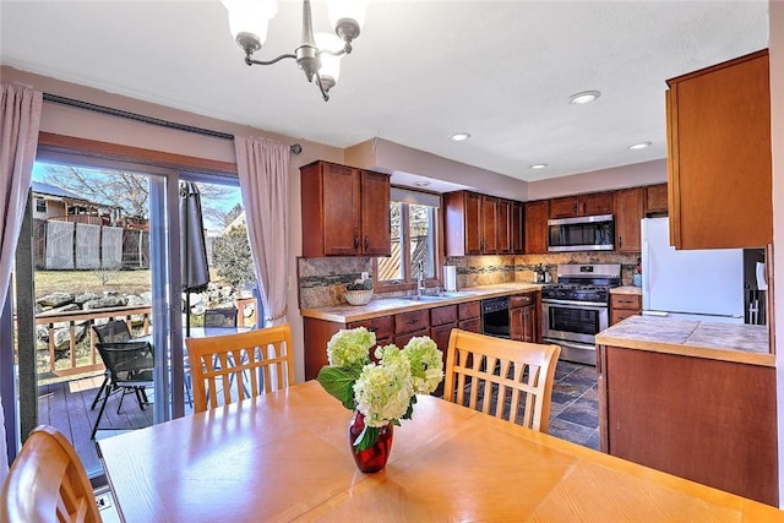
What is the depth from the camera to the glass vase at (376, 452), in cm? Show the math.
Edge pixels: (363, 415), (363, 473)
True size parallel to the image plane: about 14.6 cm
Apparent size = 473 - 415 = 58 px
Focal length: about 380 px
Distance from the camera = focal length * true size / apparent size = 380 * 14.6 / 58 = 95.7 cm
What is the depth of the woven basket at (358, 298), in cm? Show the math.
Edge pixels: (343, 295), (372, 295)
True size parallel to the image plane: about 24.9 cm
Apparent size = 372 - 343 = 29 px
Distance from the camera = focal length * true size / apparent size = 380 * 24.9 / 29 = 326.3 cm
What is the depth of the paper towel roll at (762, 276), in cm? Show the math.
Edge pixels: (759, 262), (762, 290)
True size parallel to the image plane: about 19.9 cm
Apparent size = sqrt((762 - 759)^2 + (290 - 262)^2) = 28 px
Distance from the camera = focal length * true size / apparent size = 380 * 19.9 / 28 = 270.1 cm
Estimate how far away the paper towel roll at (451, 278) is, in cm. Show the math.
Edge pixels: (449, 265), (450, 291)
True size parallel to the image plane: about 31.2 cm
Apparent size = sqrt((450 - 449)^2 + (291 - 265)^2) = 26 px
Distance from the camera = focal length * true size / apparent size = 380 * 31.2 / 26 = 456.0 cm
